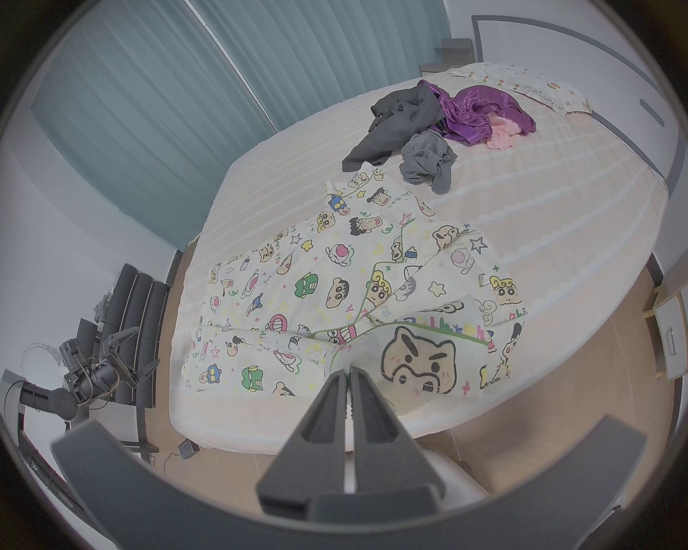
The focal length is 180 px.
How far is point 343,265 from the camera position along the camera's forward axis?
0.304 meters

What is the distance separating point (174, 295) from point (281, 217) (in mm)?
1884

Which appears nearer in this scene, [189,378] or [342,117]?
[189,378]

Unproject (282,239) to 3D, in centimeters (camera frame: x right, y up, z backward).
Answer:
(-13.4, 7.9, -38.7)

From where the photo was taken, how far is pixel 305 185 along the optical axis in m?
0.483

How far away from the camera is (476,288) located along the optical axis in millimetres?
209

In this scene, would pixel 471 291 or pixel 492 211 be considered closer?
pixel 471 291

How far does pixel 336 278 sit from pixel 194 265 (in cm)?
57.8

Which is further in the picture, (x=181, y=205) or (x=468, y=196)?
(x=181, y=205)

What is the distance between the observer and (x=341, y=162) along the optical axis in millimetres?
438

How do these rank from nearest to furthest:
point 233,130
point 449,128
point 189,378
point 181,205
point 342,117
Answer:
point 189,378 → point 449,128 → point 342,117 → point 233,130 → point 181,205

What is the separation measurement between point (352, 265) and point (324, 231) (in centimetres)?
10.7

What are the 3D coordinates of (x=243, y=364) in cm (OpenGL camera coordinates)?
(-16.6, -14.6, -26.4)

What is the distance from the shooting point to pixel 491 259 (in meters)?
0.212

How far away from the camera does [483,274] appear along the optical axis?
0.695 ft

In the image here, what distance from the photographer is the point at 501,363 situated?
5.67 inches

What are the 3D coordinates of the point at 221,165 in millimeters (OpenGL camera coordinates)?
(-1029, 927, -1242)

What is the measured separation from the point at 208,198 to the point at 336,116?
145.5 cm

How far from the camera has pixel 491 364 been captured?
0.467 feet

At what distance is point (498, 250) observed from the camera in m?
0.221

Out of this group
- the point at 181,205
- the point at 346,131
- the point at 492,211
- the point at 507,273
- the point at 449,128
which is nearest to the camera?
the point at 507,273

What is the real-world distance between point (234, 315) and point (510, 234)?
516 mm

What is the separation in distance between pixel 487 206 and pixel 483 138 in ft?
0.848
